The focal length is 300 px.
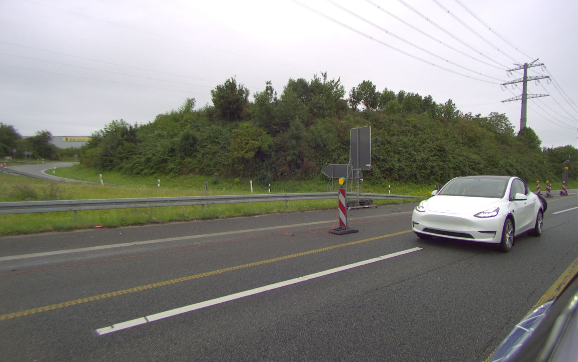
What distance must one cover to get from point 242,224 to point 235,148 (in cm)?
2577

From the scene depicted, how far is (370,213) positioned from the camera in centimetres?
1247

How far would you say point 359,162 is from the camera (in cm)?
1487

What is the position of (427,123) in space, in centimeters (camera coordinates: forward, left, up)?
(4936, -2342, 853)

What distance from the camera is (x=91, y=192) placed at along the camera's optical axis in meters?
15.0

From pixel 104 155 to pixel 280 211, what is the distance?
129ft

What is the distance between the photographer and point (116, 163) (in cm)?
4160

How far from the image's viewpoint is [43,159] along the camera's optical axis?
67.2 m

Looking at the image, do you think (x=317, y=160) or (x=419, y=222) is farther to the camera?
(x=317, y=160)

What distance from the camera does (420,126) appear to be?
48011 millimetres

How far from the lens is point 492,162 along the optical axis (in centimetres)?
4563

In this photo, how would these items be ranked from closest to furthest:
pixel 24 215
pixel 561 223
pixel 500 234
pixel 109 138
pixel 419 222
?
pixel 500 234 → pixel 419 222 → pixel 24 215 → pixel 561 223 → pixel 109 138

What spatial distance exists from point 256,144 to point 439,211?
2800 centimetres

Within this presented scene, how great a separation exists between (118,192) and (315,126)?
28.7 meters

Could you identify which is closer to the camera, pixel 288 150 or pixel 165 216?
pixel 165 216

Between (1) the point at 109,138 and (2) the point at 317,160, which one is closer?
(2) the point at 317,160

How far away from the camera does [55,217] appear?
925cm

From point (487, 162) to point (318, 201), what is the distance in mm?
41418

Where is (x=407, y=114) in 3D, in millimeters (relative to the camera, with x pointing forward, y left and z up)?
(52731, -21565, 10631)

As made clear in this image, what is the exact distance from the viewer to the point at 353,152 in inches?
601

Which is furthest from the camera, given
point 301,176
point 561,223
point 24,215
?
point 301,176

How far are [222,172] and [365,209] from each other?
78.9ft

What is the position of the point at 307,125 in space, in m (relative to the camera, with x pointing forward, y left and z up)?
(42.46, -3.24, 7.18)
